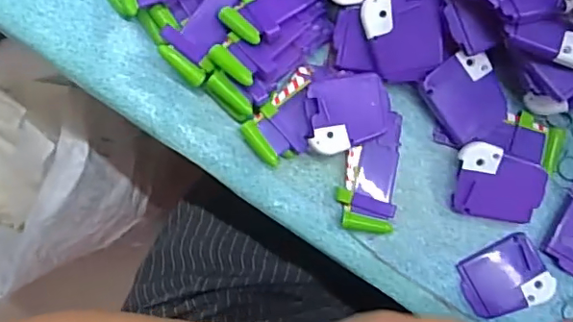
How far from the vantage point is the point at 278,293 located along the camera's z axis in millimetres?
544

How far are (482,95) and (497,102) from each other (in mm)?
13

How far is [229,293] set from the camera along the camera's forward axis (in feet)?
1.706

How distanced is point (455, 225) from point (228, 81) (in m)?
0.199

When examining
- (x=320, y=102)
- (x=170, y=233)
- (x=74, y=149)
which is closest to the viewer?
(x=320, y=102)

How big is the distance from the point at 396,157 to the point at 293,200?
0.084 metres

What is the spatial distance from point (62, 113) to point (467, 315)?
1.971ft

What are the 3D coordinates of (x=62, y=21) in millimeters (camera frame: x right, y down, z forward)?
(-173, -108, 413)

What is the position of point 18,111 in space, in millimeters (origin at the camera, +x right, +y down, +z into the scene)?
(-427, -78, 851)

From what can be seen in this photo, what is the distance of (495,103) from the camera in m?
0.393

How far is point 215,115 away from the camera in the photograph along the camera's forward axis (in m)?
0.409

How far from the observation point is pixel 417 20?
1.221 feet

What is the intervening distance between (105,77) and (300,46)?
0.497 ft

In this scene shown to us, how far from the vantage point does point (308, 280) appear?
0.534 m

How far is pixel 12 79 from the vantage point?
2.796ft

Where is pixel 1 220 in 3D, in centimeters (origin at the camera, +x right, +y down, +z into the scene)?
(-44.0, 9.2, 82.2)

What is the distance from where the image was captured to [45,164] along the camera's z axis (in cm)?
76.5

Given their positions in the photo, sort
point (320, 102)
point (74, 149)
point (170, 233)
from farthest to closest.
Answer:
point (74, 149), point (170, 233), point (320, 102)

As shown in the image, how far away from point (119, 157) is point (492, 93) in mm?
567

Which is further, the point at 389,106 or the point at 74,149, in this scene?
the point at 74,149

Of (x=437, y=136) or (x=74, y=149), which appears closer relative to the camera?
(x=437, y=136)

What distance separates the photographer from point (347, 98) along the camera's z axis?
1.259 feet
